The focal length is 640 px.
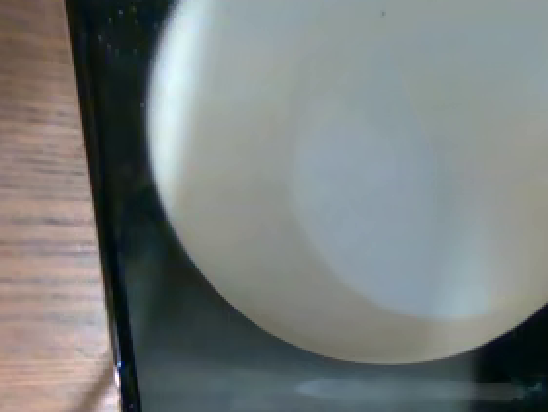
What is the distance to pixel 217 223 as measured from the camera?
0.074m

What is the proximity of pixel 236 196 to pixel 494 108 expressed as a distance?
1.17 inches

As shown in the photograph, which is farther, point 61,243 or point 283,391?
point 61,243

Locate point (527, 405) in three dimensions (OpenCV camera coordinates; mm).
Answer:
(35, 27, 81)

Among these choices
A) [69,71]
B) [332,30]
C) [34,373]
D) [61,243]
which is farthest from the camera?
[34,373]

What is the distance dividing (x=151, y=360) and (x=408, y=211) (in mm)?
38

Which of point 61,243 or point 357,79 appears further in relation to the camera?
point 61,243

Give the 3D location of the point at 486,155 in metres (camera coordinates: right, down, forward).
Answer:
(0.024, -0.006, 0.069)

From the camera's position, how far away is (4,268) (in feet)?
0.425

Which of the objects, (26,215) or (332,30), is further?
(26,215)

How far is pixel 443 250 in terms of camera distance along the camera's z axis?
73 mm

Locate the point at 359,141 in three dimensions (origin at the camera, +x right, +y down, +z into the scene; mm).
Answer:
(10, -7, 69)

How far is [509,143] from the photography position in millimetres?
68

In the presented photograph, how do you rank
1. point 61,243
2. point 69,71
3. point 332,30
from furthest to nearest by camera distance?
point 61,243 → point 69,71 → point 332,30

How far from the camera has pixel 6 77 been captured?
0.338 feet

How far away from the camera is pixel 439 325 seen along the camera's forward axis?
78 mm

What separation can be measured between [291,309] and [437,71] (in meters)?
0.033

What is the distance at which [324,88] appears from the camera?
0.220ft

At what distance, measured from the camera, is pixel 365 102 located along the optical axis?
67 mm

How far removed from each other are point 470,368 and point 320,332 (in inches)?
0.82

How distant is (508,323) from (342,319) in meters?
0.021

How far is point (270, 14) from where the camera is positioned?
2.56 inches

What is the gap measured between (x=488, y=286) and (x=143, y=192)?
42 millimetres
